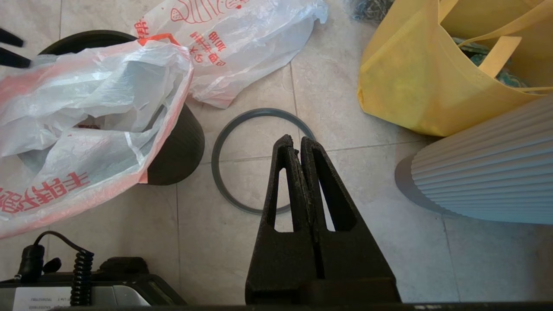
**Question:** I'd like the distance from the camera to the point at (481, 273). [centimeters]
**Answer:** 60.1

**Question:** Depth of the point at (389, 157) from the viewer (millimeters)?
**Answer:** 662

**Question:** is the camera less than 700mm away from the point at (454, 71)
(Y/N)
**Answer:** Y.

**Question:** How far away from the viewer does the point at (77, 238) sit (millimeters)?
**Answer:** 642

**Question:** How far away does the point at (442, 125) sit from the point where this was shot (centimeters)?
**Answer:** 52.7

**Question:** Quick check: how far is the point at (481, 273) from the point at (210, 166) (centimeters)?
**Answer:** 65.2

